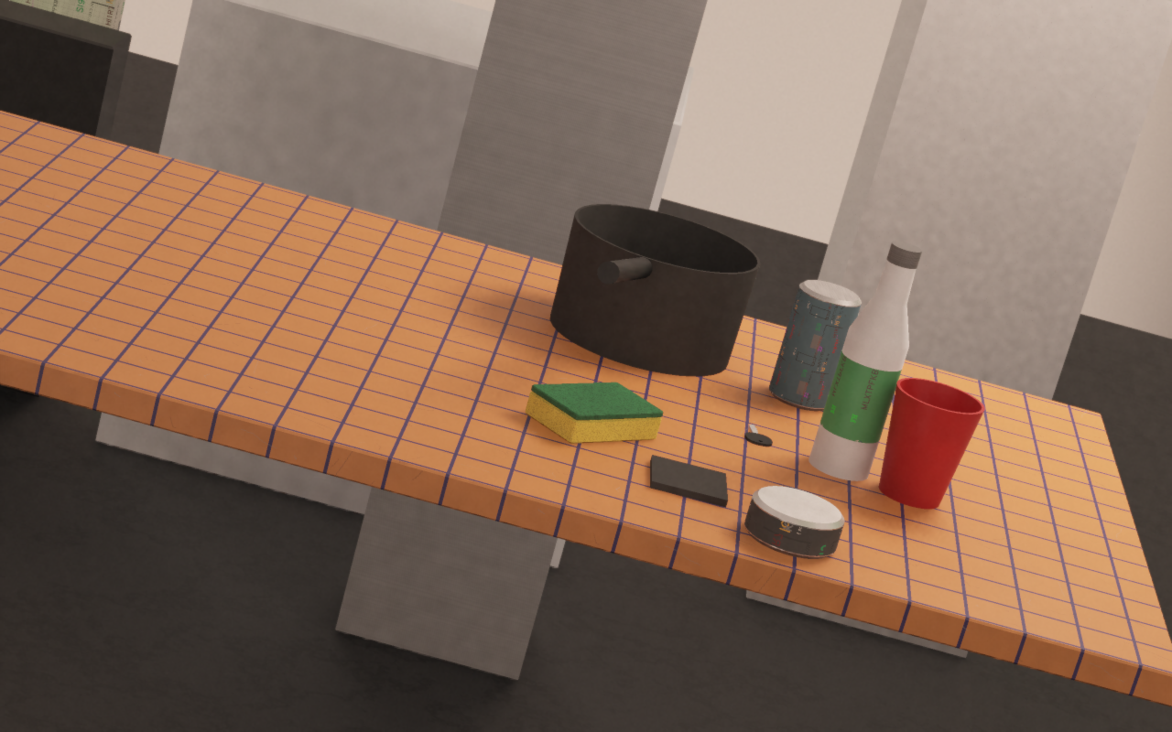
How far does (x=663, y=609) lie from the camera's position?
4653mm

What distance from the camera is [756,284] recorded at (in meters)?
6.717

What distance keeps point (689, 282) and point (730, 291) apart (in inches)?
2.05

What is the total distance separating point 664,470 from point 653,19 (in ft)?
4.862

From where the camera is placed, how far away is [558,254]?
4034mm

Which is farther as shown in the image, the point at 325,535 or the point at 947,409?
the point at 325,535

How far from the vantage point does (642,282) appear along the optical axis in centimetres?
282.3

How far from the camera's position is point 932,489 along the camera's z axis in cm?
266.1

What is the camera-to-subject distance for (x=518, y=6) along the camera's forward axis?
393.3 cm

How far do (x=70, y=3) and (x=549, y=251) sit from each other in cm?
207.8

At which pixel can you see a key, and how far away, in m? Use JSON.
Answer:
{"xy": [757, 437], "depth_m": 2.732}

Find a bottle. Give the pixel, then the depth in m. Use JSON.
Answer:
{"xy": [867, 373], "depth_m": 2.657}

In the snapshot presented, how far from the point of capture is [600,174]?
13.104 ft

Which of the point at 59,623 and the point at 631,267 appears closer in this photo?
the point at 631,267

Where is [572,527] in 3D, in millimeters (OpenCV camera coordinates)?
(-12, 140, 2432)

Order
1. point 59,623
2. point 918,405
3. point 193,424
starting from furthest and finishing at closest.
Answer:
point 59,623
point 918,405
point 193,424

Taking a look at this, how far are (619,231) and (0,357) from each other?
798 millimetres

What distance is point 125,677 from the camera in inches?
154.08

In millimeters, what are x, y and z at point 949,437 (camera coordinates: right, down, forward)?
(342, 68, 2637)
